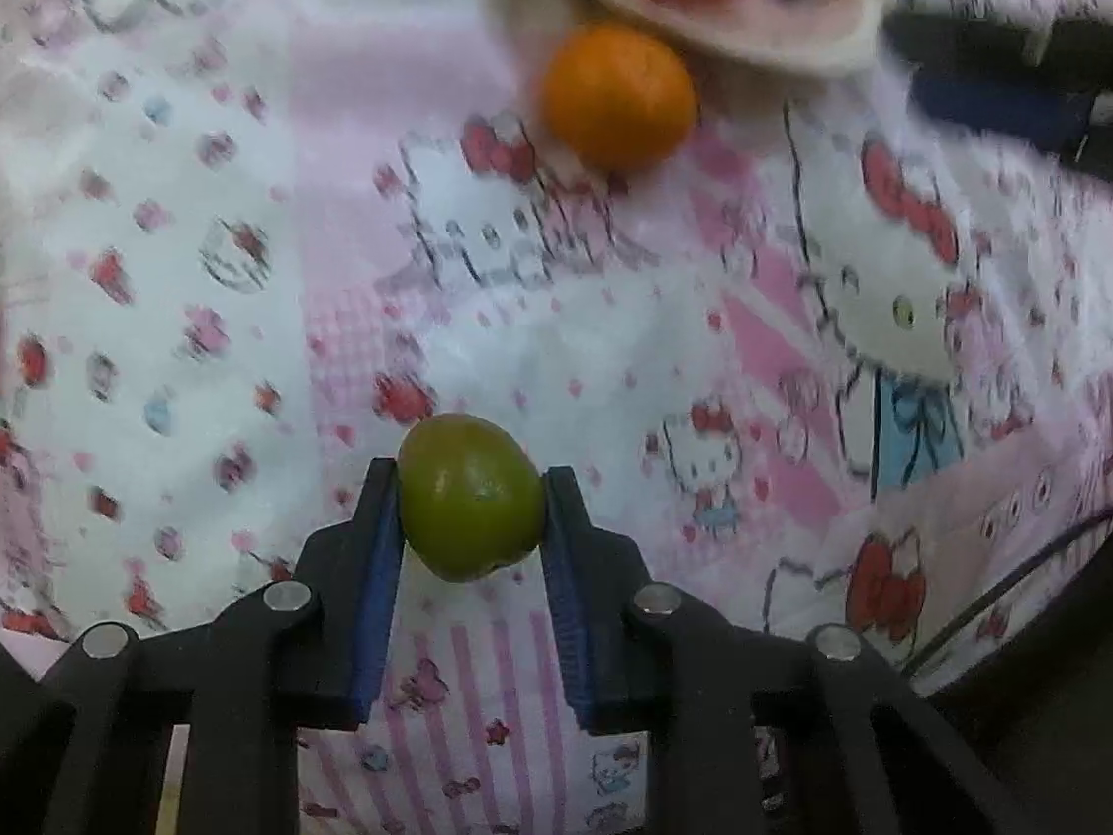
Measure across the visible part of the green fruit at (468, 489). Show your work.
Physical size ≈ 3.1 cm
Edges: (453, 414), (485, 575)
Apparent size = √((485 − 453)² + (575 − 414)²) = 164 px
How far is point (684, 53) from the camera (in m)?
0.187
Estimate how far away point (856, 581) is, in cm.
14.7
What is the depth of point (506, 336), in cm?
15.9
